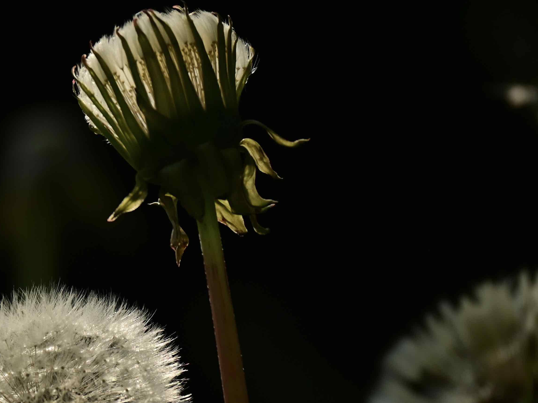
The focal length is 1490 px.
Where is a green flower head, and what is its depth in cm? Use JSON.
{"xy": [179, 114], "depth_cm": 18.9}
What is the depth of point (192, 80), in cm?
19.0
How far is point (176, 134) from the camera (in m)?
0.189
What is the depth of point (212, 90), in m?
0.189
